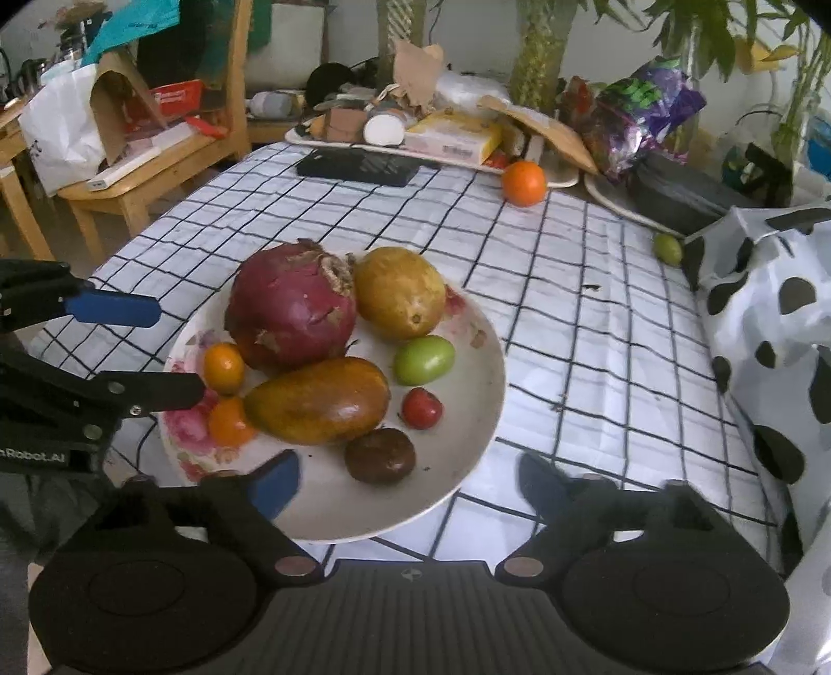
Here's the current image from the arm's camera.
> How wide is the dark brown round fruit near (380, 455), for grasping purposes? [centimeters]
3.4
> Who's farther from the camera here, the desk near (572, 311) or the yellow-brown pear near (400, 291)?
desk
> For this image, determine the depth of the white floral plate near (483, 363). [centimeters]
22.2
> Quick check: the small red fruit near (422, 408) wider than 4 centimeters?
nope
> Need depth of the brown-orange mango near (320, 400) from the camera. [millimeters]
180
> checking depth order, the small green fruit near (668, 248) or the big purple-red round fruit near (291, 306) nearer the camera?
big purple-red round fruit
